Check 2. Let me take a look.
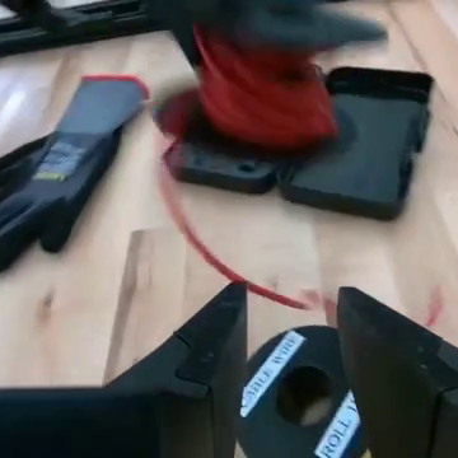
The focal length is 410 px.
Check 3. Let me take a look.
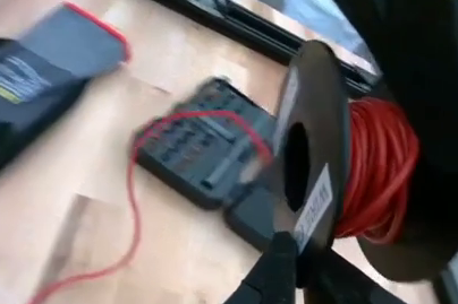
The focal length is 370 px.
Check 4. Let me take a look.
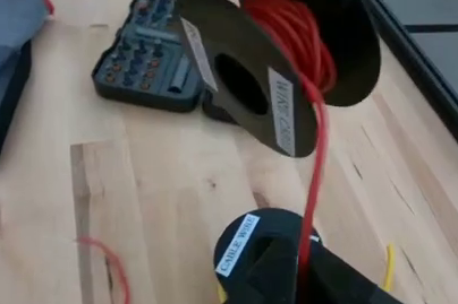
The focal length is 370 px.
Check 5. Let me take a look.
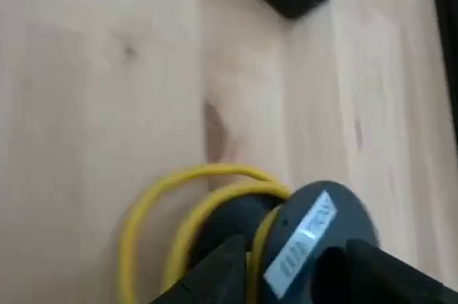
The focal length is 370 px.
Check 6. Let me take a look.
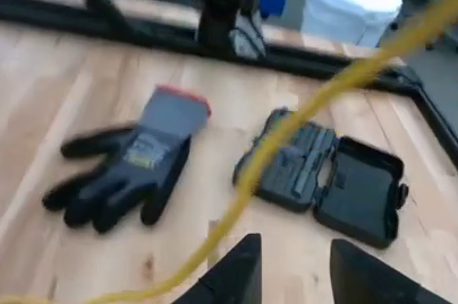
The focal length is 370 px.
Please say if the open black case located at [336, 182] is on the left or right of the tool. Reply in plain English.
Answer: To bring the tool in line with the open black case located at [336, 182], nudge it right.
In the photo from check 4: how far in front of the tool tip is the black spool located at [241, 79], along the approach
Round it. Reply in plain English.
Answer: Looking down the gripper's axis, the fingertips are behind the black spool located at [241, 79] by 4 cm.
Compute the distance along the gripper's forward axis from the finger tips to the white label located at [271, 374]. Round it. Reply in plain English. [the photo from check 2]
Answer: Only counting the approach direction, the white label located at [271, 374] is forward of the fingertip plane by 6 cm.
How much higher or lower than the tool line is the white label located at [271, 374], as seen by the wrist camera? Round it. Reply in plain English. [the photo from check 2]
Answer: For the arm to point straight at the white label located at [271, 374], its up/down shift in the gripper's own frame is 7 cm down.
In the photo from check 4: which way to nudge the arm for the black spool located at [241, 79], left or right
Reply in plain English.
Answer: The side of the gripper that the black spool located at [241, 79] is on is the left.
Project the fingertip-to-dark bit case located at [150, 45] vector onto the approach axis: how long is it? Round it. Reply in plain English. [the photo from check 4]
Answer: Along where the gripper points, the separation between its tips and the dark bit case located at [150, 45] is 27 cm.
